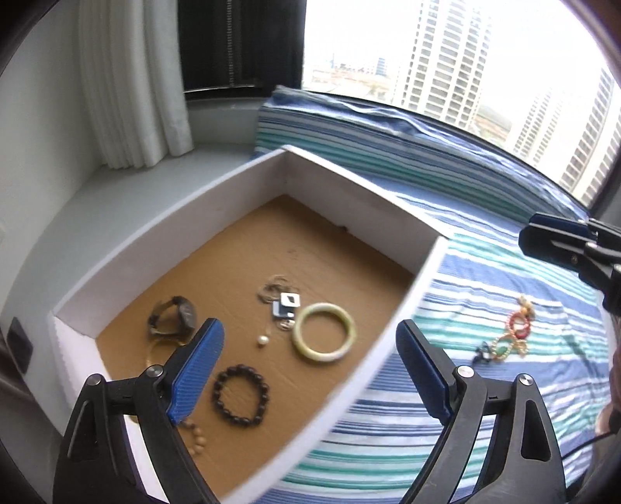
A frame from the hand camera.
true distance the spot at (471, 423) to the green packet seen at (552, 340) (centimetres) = can't see any green packet
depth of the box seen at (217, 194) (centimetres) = 31.7
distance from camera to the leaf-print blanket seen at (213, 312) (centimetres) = can't see any leaf-print blanket
